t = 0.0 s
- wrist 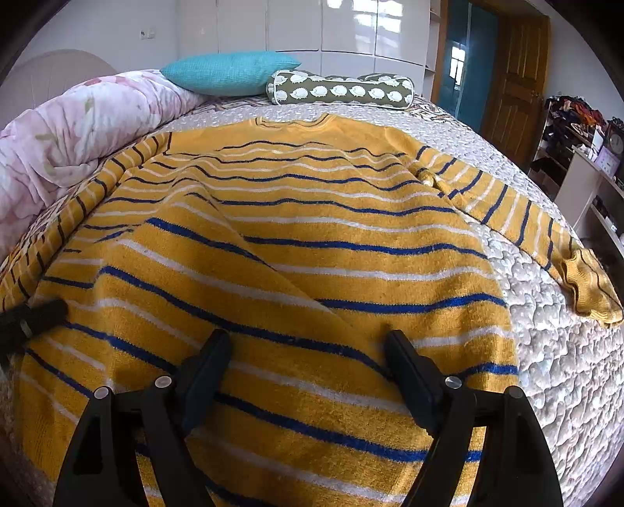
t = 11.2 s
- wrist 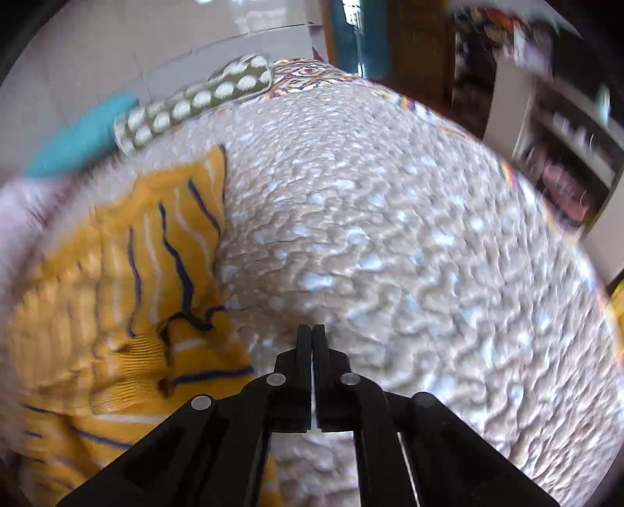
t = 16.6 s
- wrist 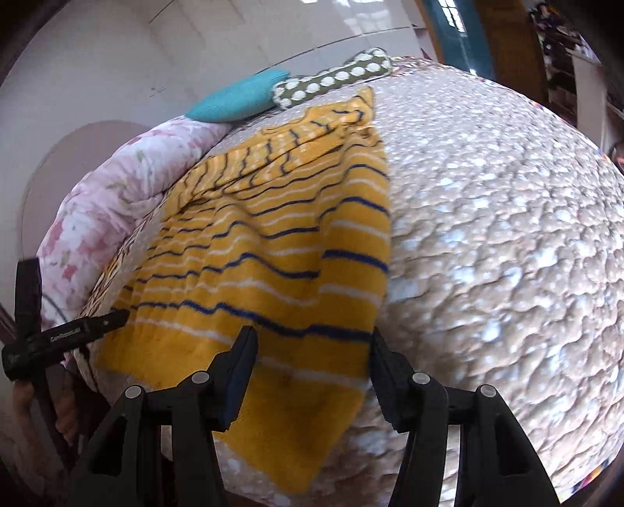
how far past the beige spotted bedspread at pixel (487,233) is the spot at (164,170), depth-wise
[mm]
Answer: 505mm.
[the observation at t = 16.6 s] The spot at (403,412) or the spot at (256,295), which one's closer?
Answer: The spot at (403,412).
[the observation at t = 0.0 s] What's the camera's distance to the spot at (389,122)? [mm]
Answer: 403mm.
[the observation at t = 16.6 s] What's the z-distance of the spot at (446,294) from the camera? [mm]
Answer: 112mm.
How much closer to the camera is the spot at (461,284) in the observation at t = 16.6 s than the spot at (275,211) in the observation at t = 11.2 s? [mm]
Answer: 79mm.
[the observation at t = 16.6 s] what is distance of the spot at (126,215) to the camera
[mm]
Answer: 553mm.
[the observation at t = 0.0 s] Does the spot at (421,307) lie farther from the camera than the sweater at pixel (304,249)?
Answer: No.
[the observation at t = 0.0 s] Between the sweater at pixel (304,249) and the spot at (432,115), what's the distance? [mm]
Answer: 758mm.
